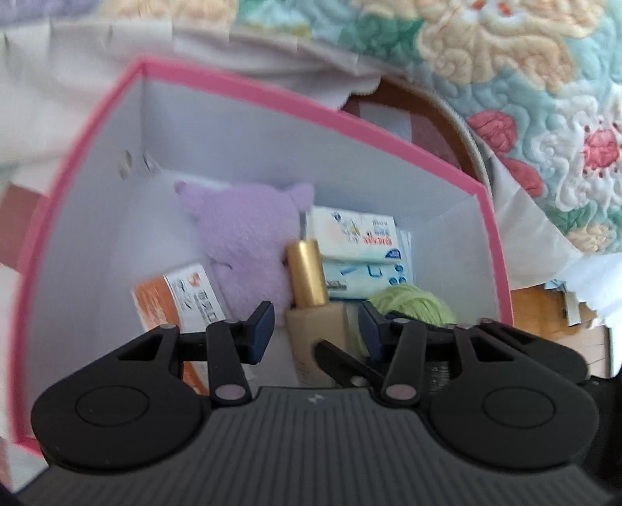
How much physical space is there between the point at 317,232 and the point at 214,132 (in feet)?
0.342

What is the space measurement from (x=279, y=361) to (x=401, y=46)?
0.239 meters

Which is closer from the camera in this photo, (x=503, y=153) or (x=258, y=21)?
(x=258, y=21)

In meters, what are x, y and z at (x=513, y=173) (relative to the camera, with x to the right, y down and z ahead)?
(0.180, -0.059, 0.210)

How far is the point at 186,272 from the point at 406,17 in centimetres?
21.4

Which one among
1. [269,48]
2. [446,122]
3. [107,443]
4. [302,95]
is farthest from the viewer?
[302,95]

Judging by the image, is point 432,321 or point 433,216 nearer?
point 432,321

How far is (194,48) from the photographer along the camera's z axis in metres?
0.171

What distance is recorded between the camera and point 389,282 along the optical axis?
0.793ft

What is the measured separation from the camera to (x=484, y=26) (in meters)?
0.118

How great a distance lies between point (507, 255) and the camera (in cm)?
27.2

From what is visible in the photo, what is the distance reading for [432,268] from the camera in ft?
0.862

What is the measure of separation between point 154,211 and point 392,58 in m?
0.214

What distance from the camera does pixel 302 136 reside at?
0.611ft

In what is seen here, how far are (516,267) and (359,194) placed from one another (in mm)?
217

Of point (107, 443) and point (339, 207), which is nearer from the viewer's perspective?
point (107, 443)

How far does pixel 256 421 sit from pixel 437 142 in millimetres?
261

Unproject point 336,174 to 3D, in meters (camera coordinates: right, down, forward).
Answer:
(0.018, -0.050, 0.221)

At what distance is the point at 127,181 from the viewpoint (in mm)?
175

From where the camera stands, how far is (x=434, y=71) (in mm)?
174

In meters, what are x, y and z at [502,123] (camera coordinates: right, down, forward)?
(0.150, -0.091, 0.181)

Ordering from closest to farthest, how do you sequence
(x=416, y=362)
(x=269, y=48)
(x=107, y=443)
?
(x=107, y=443), (x=416, y=362), (x=269, y=48)

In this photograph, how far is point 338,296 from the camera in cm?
22.1
